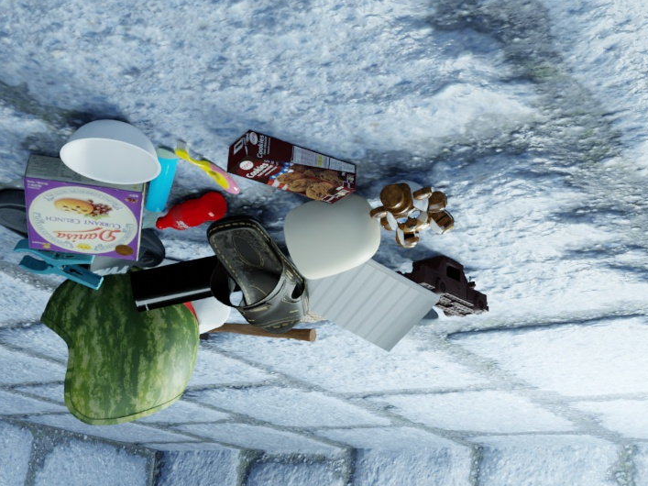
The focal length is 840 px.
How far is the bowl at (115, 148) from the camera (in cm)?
93.3
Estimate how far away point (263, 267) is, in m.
1.13
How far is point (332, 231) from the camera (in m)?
1.01
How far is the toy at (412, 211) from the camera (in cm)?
100.5
